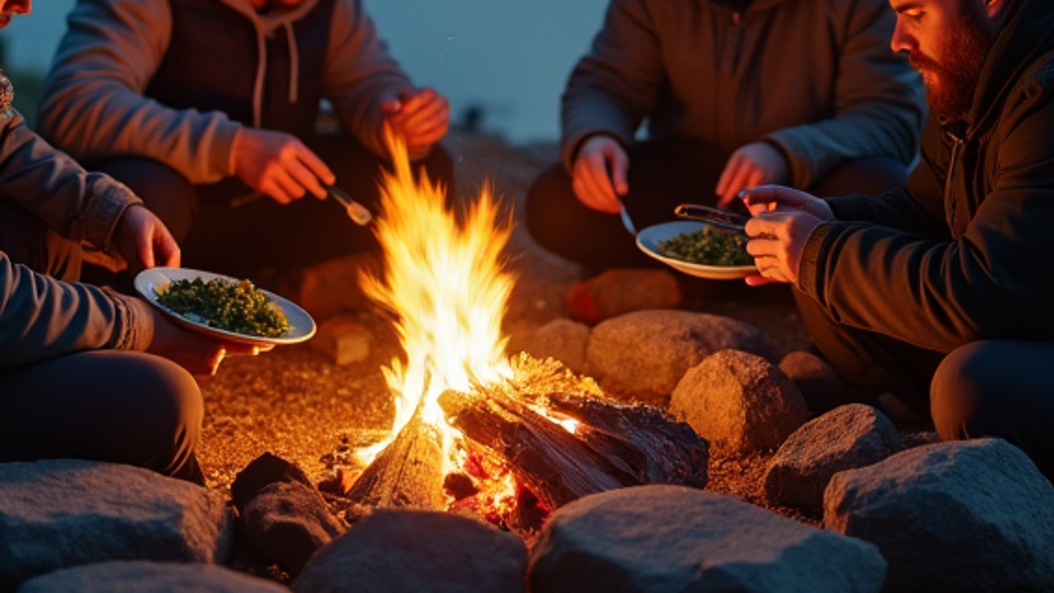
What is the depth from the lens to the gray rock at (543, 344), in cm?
581.6
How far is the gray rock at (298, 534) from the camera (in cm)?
392.4
